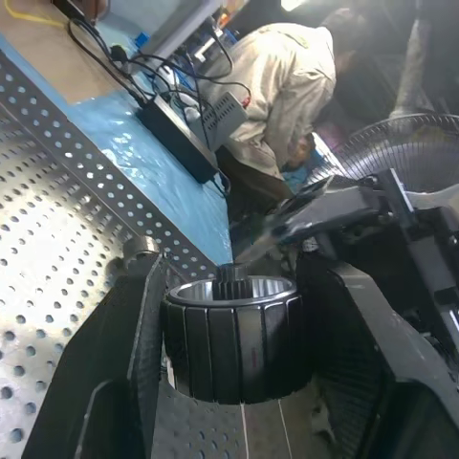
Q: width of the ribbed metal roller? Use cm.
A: 3.4
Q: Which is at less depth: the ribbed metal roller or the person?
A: ribbed metal roller
